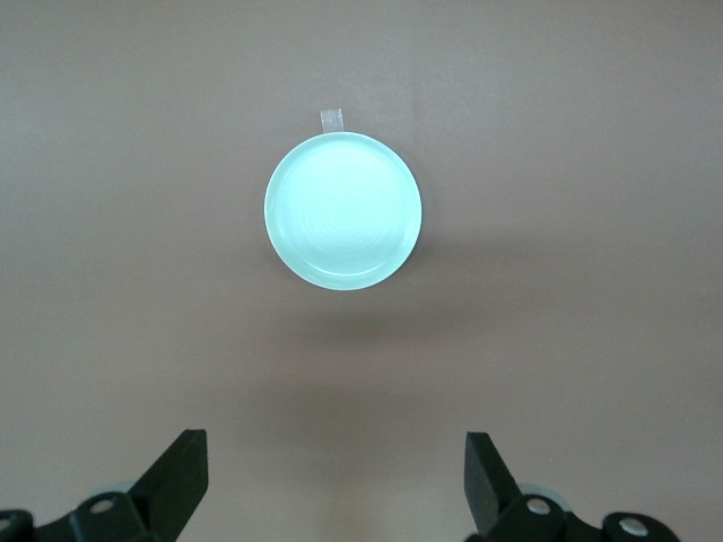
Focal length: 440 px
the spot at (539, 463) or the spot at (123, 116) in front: The spot at (123, 116)
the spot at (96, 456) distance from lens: 63.7 centimeters
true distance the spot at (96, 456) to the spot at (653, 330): 78.5 centimeters
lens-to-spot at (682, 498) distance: 59.8 centimeters
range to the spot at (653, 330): 54.0 centimeters
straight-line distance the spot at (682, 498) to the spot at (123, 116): 87.9 centimeters
